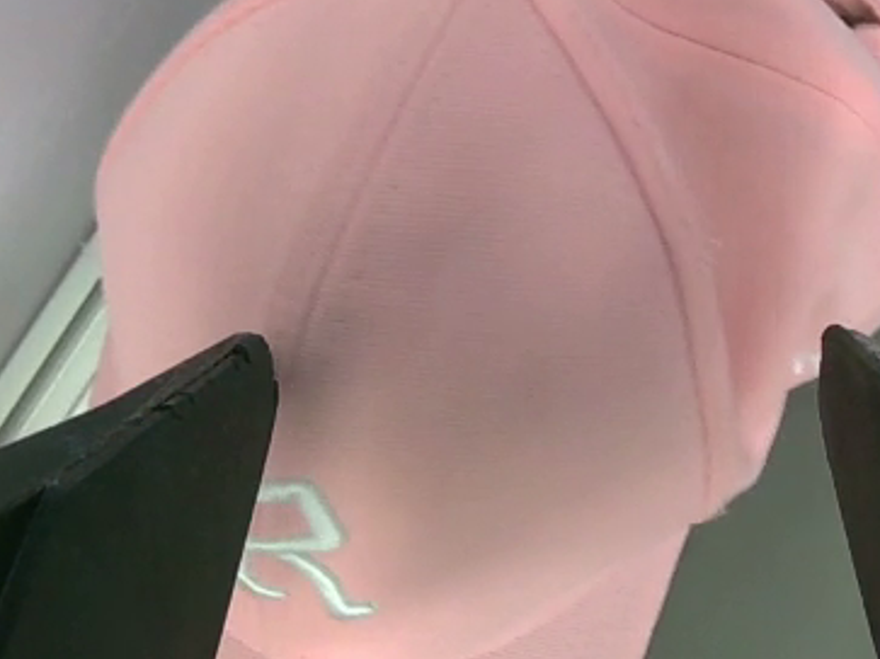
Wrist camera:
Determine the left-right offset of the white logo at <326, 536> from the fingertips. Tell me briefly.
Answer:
Looks like 1.3 inches to the left.
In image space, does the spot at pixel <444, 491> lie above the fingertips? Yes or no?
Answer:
No.
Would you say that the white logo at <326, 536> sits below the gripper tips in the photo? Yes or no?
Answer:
Yes.
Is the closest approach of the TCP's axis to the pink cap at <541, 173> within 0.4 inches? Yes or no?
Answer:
no
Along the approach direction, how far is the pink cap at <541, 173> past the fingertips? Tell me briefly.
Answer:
Close to 0.7 inches.
